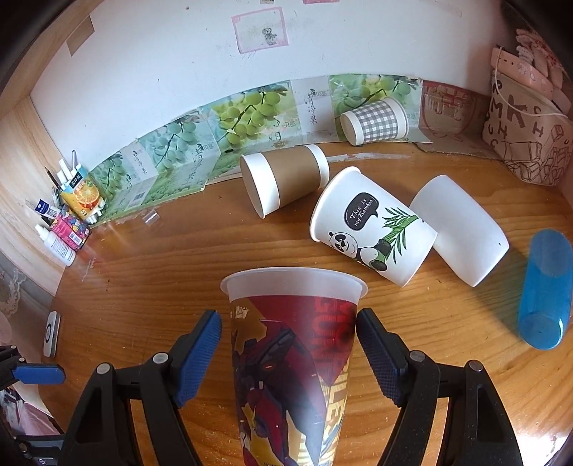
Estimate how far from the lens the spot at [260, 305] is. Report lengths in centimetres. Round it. 9 cm
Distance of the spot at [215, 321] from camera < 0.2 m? yes
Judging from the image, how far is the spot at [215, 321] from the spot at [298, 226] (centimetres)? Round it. 15 cm
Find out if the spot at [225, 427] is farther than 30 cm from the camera no
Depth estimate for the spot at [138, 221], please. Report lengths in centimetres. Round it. 31 cm
